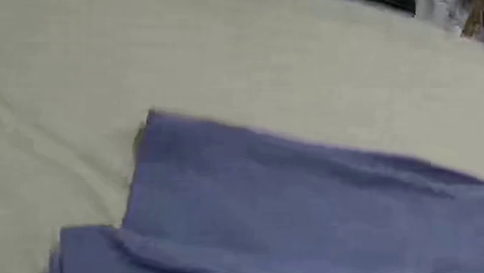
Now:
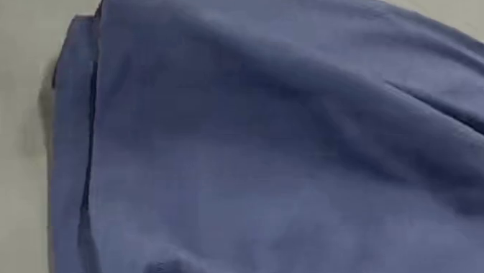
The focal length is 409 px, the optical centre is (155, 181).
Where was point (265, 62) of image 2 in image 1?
out of view
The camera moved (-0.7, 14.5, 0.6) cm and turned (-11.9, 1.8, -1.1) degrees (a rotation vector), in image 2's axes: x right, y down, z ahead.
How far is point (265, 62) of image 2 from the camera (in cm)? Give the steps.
Match in image 1: out of view, so can't triangulate
Depth by eye: about 14.8 cm
